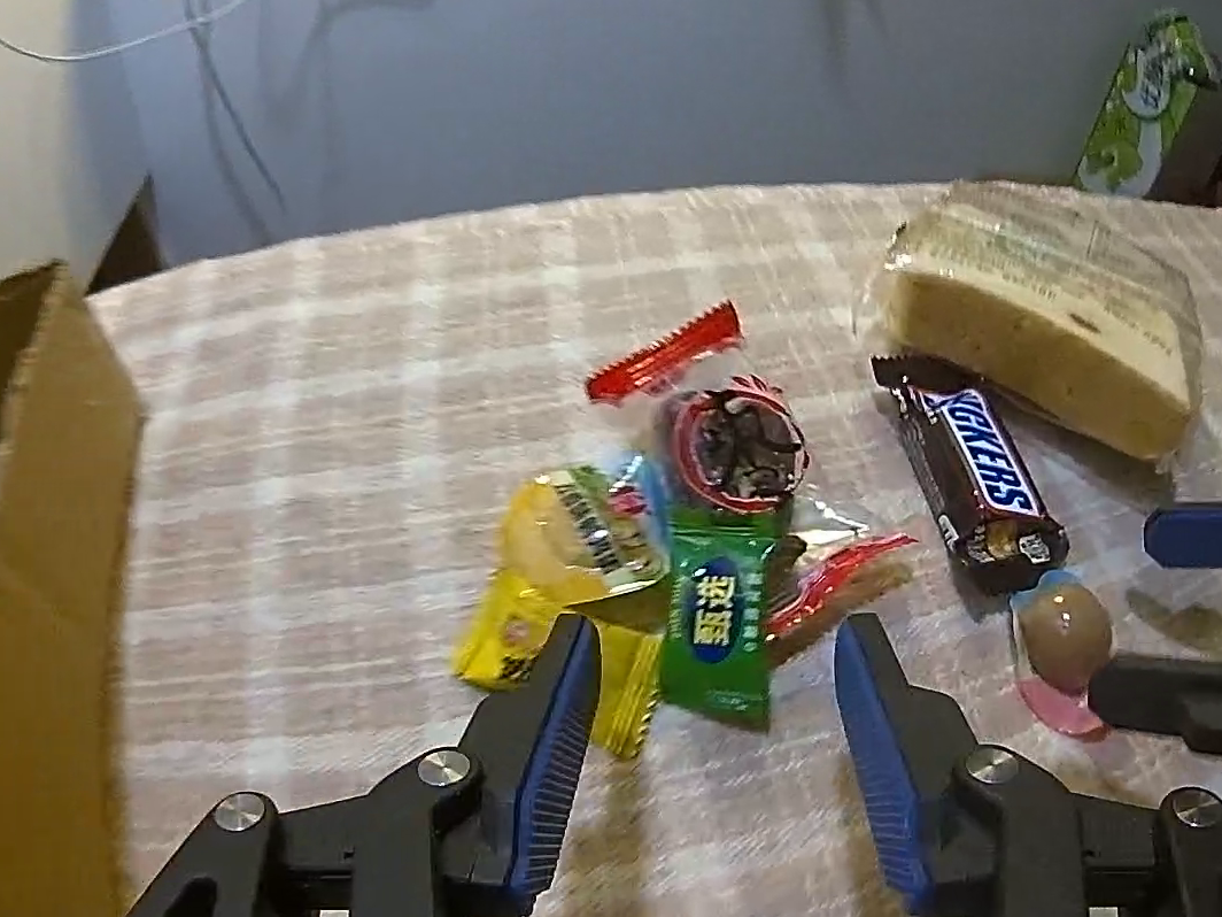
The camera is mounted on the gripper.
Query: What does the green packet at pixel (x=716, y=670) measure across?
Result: About 2.1 centimetres, judging by the image.
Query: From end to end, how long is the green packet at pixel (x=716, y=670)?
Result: I make the green packet at pixel (x=716, y=670) about 4.7 centimetres.
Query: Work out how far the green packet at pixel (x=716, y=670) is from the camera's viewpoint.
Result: The camera is 15.0 centimetres from the green packet at pixel (x=716, y=670).
